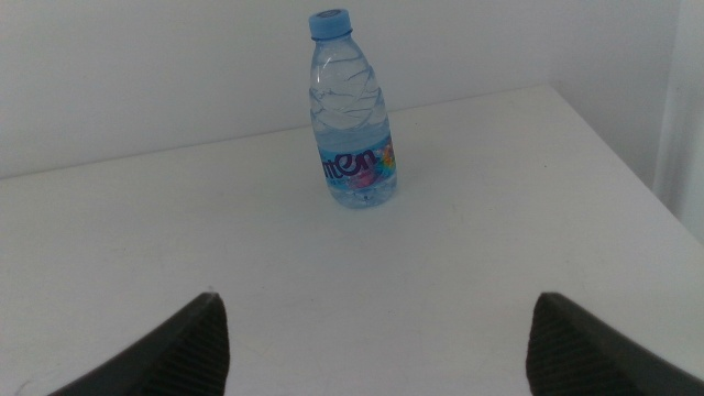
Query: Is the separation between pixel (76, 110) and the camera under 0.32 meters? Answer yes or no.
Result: no
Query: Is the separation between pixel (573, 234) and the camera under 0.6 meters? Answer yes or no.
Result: yes
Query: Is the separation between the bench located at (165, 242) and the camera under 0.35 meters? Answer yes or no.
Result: no
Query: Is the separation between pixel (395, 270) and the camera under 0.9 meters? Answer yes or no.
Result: yes
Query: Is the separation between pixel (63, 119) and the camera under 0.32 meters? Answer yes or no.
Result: no
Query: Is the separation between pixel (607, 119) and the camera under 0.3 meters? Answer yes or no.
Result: no
